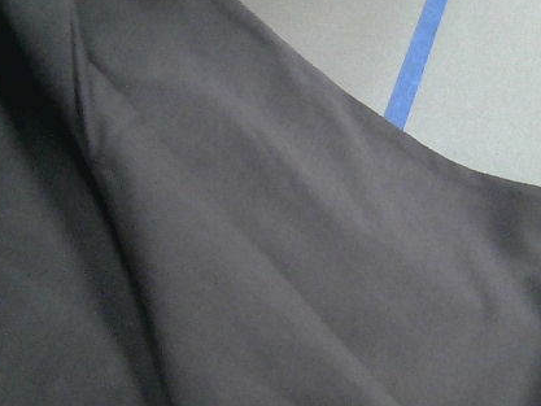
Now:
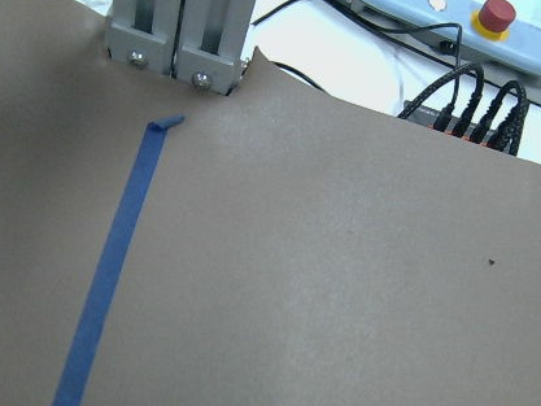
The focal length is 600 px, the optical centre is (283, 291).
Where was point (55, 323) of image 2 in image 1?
[397, 22]
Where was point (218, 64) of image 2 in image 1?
out of view
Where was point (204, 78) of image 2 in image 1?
out of view
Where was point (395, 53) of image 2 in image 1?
out of view
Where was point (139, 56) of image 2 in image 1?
out of view
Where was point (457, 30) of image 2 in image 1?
out of view
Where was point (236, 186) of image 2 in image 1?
out of view
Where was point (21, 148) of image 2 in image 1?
out of view
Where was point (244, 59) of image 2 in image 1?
out of view
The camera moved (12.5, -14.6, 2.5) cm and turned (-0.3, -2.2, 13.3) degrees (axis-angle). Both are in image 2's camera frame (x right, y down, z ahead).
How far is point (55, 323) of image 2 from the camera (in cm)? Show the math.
Match in image 1: (397, 22)
Lens distortion: small
Corrected for the turn = (397, 22) rotated by (0.3, 2.2, -13.3) degrees = (355, -5)
Disparity in y = -5 - 323 = -328 px
Pixels from centre = -5 - 291 = -296 px
Depth = (focal length * move down - pixels from centre * move ahead) / disparity = (600 * (-14.6) - (-296) * 2.5) / (-328) = (-8760 - (-740)) / (-328) = -8020 / (-328) = 24.5 cm
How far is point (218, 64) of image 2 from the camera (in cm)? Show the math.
Match in image 1: out of view, so can't triangulate
Depth ~ 29.1 cm
